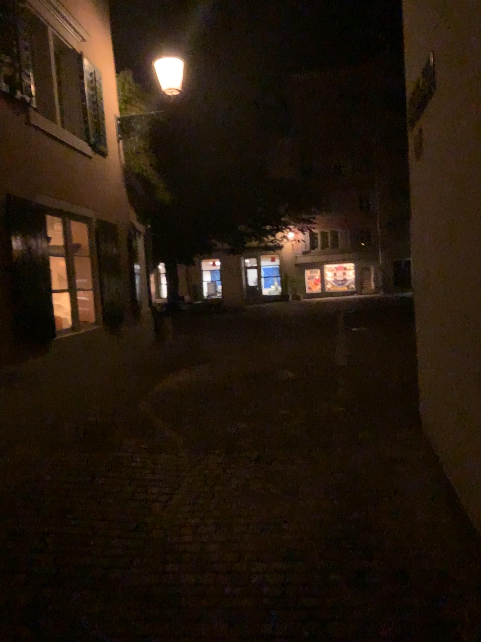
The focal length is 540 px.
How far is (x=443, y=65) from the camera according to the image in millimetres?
2547

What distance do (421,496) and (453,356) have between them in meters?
0.90

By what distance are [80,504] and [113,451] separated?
0.92 m

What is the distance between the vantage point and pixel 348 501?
10.7 ft

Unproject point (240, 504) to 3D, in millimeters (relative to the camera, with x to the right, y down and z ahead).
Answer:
(7, 1208, 3416)

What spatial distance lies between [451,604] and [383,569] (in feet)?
1.16

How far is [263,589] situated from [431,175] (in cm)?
228

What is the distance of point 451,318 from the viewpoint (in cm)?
300

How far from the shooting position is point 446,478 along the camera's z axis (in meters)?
3.18

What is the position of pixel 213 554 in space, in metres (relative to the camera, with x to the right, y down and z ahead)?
(-0.14, 1.28, 2.85)

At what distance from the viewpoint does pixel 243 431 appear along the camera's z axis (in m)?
4.89

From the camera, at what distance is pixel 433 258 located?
3.09 metres

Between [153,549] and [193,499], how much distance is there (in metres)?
0.62

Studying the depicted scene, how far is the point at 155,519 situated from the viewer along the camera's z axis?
3.33 m

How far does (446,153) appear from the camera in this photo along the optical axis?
8.87 ft

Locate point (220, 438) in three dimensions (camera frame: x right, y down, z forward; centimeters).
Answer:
(-17, 110, 472)

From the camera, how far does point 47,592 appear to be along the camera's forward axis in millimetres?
2635
